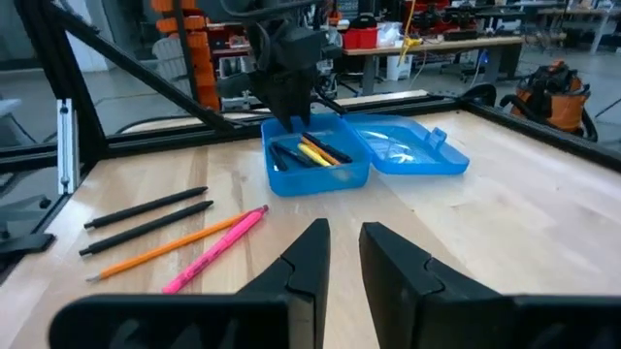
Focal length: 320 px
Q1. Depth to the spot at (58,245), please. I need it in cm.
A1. 33.7cm

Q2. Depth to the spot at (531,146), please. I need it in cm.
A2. 49.7cm

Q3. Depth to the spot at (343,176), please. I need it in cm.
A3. 39.9cm

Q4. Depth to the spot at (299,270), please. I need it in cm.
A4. 6.8cm

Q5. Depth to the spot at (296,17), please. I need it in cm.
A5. 41.0cm

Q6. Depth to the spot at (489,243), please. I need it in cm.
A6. 31.0cm

